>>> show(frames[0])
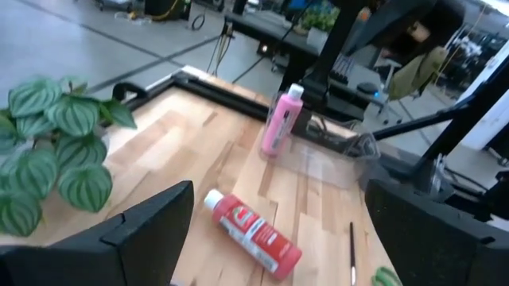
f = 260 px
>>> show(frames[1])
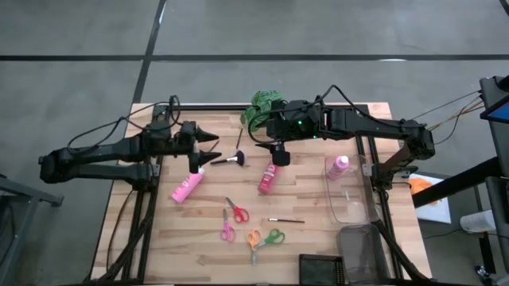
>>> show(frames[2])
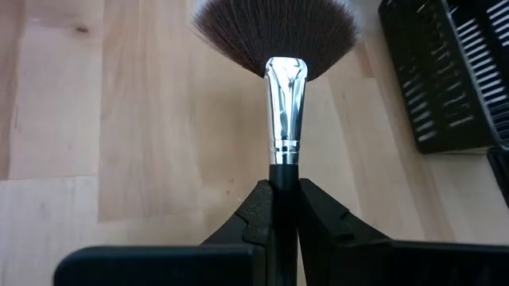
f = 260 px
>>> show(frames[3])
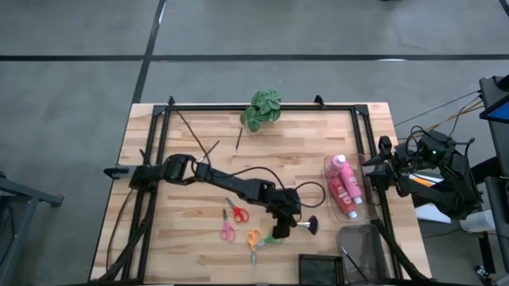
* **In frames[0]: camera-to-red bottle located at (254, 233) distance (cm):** 35
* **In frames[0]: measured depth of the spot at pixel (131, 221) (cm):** 7
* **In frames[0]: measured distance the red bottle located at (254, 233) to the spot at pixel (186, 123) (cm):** 33
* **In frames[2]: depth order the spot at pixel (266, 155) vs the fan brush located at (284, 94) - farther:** spot at pixel (266, 155)
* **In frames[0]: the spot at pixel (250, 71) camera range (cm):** 329
